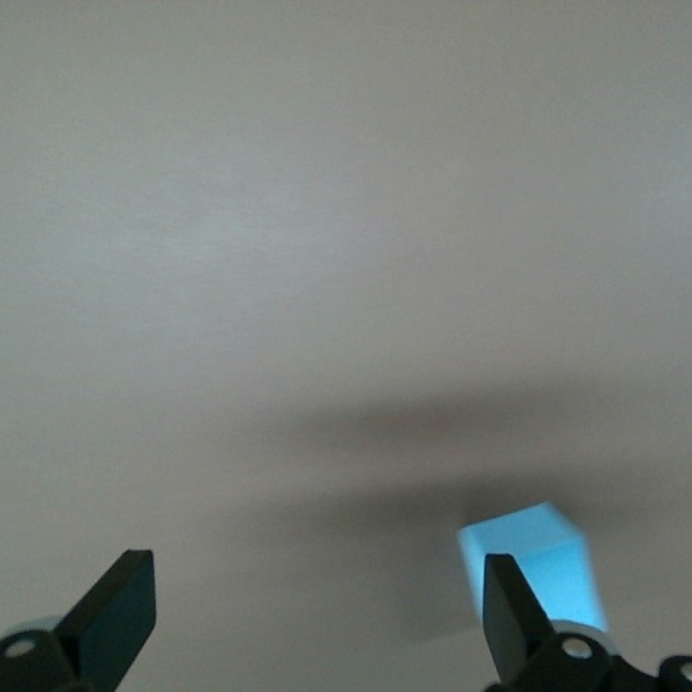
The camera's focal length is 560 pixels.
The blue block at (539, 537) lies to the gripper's right.
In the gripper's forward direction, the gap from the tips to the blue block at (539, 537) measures 6.7in.
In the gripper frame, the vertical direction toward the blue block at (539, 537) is down.
